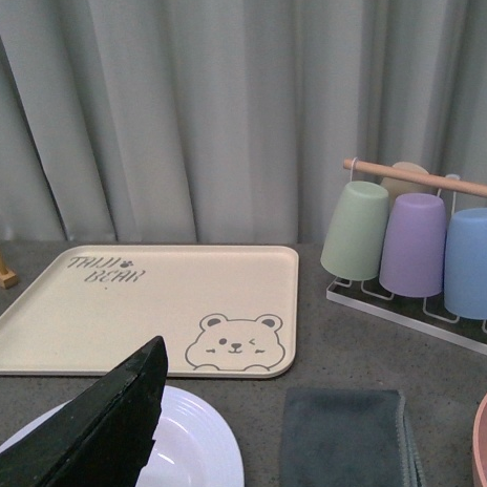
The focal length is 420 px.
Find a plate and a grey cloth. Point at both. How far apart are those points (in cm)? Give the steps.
Plate: at (195, 453), depth ≈ 35.7 cm
Grey cloth: at (342, 443), depth ≈ 37.3 cm
Difference in the image plane ≈ 12.8 cm
Depth difference = 37.3 - 35.7 = 1.6 cm
Straight-line distance = √(difference in the image plane² + depth difference²) = √(12.8² + 1.6²) = 12.9 cm
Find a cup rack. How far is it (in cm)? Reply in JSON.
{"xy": [418, 320], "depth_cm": 51.6}
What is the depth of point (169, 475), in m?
0.35
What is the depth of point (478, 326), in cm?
50.5
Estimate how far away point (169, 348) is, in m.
0.50
